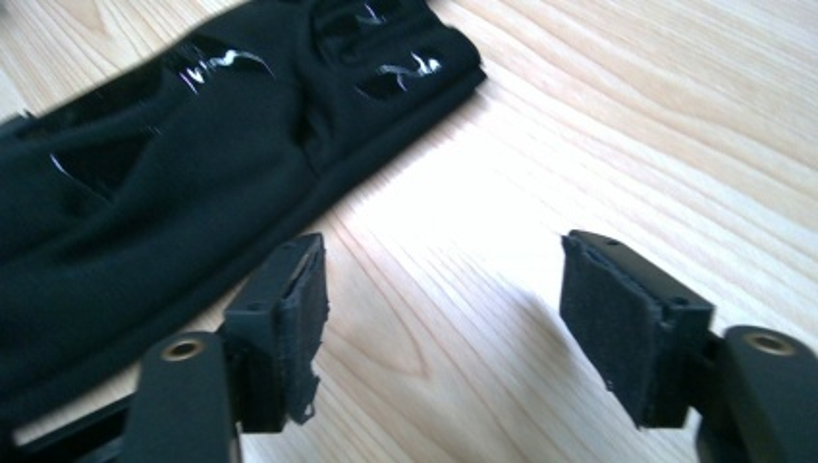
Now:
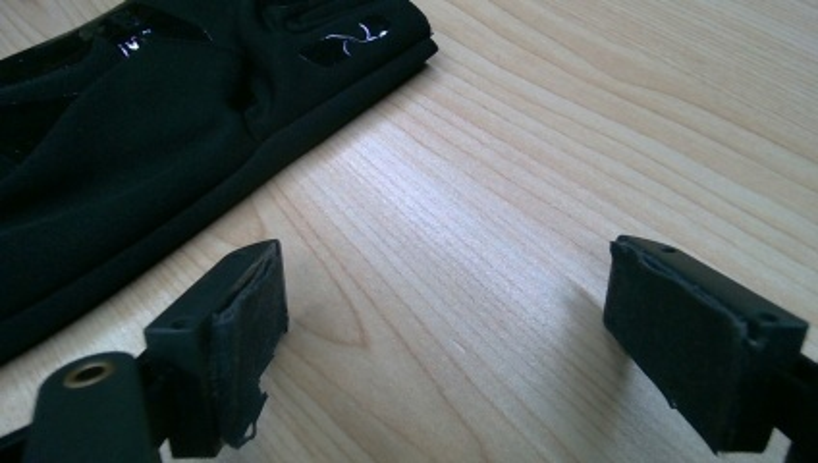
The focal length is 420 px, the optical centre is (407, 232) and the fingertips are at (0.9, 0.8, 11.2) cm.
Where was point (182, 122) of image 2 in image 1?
[249, 157]
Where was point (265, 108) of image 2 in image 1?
[325, 143]
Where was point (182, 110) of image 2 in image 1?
[248, 146]
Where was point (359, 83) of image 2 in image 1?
[411, 114]
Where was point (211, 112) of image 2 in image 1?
[275, 147]
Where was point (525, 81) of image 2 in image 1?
[573, 110]
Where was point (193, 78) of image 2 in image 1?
[257, 113]
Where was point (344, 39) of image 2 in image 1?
[399, 73]
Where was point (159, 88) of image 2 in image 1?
[226, 124]
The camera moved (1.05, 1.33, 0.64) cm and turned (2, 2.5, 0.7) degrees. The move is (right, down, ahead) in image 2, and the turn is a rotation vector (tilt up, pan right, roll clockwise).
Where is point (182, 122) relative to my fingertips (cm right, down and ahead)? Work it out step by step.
Same point in image 1: (249, 157)
Lens distortion: small
Without the rotation = (249, 157) rotated by (-2, -2.5, -0.7) degrees = (228, 173)
Disparity in y = 173 − 122 = 51 px
Pixels from centre = 173 − 232 = -59 px
Depth = (focal length × move down − pixels from centre × move ahead) ÷ disparity = (420 × 1.33 − (-59) × 0.64) ÷ 51 = (558.6 − (-37.76)) ÷ 51 = 596.36 ÷ 51 = 11.7 cm
Right of the camera = (x − centre x) × depth ÷ focal length = (182 − 407) × 11.7 ÷ 420 = -6.3 cm
Down from the camera = (y − centre y) × depth ÷ focal length = (122 − 232) × 11.7 ÷ 420 = -3.1 cm
Offset = (right, down, depth) − fingertips = (-6.3, -3.1, 11.7) − (0.9, 0.8, 11.2) = (-7.2, -3.9, 0.5) cm
Between the fingers? no
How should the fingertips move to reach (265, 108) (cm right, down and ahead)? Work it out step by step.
Same point in image 1: (325, 143)
Lens distortion: small
Without the rotation = (325, 143) rotated by (-2, -2.5, -0.7) degrees = (305, 159)
Disparity in y = 159 − 108 = 51 px
Pixels from centre = 159 − 232 = -73 px
Depth = (focal length × move down − pixels from centre × move ahead) ÷ disparity = (420 × 1.33 − (-73) × 0.64) ÷ 51 = (558.6 − (-46.72)) ÷ 51 = 605.32 ÷ 51 = 11.9 cm
Right of the camera = (x − centre x) × depth ÷ focal length = (265 − 407) × 11.9 ÷ 420 = -4.0 cm
Down from the camera = (y − centre y) × depth ÷ focal length = (108 − 232) × 11.9 ÷ 420 = -3.5 cm
Offset = (right, down, depth) − fingertips = (-4.0, -3.5, 11.9) − (0.9, 0.8, 11.2) = (-4.9, -4.3, 0.7) cm
Between the fingers? no
